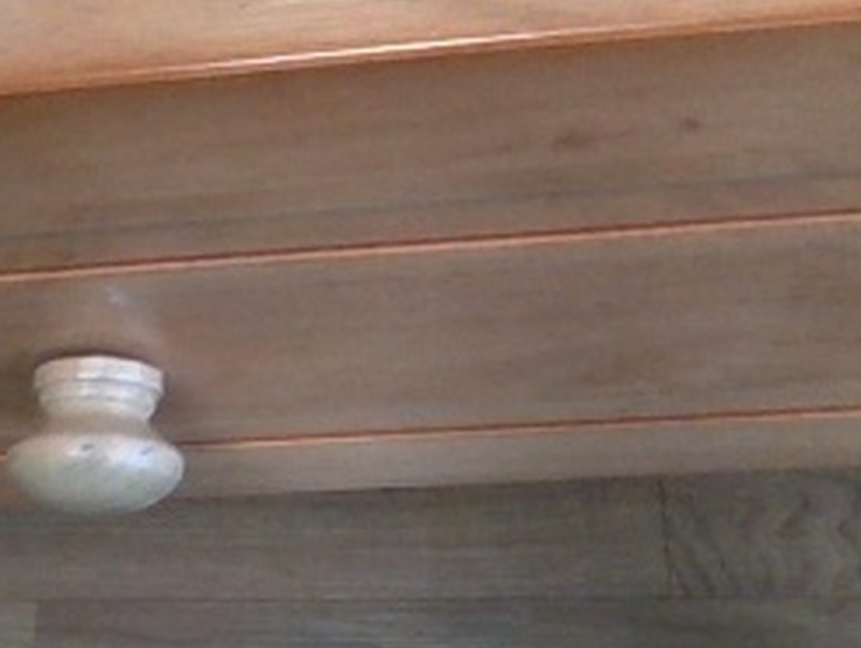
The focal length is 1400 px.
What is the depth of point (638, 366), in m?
0.20
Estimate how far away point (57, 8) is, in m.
0.14
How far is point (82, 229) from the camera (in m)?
0.16
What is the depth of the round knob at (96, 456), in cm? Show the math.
Physical size ≈ 2.2 cm
Edges: (96, 355), (96, 513)
Size in the image = 513 - 355 = 158 px
Distance = focal length × physical size / size in the image = 1400 × 2.2 / 158 = 19.5 cm
